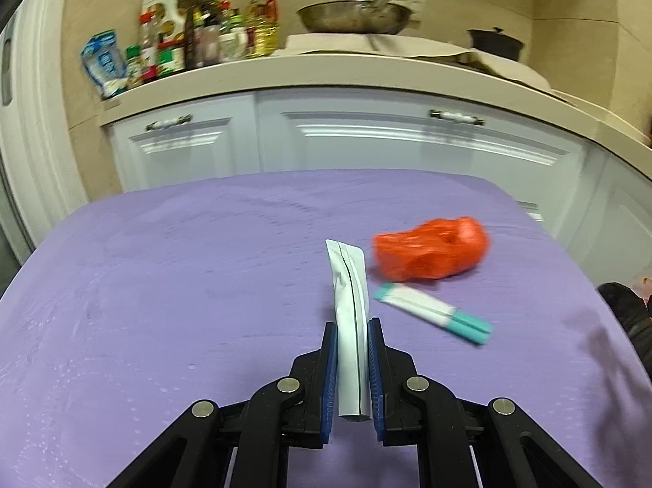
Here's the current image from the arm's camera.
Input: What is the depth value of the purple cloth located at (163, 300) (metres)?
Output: 0.192 meters
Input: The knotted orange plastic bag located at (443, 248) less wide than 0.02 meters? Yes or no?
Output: no
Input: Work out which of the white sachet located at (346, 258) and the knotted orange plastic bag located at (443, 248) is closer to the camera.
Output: the white sachet
